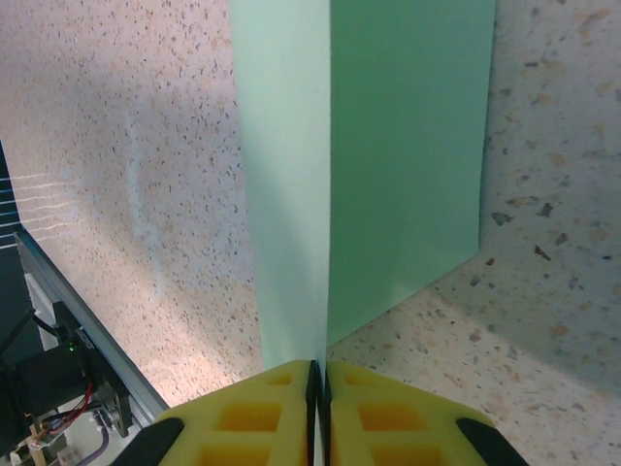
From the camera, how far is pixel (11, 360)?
0.439 m.
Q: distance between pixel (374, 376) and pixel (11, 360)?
0.526 m.
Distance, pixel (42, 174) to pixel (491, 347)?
0.454 m.
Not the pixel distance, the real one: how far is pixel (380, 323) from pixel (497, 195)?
0.057 m.
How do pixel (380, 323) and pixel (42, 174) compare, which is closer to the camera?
Pixel (380, 323).
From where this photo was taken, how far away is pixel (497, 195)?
0.092 m.
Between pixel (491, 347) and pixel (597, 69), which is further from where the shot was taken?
Pixel (491, 347).
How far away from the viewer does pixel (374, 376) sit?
0.078 m.
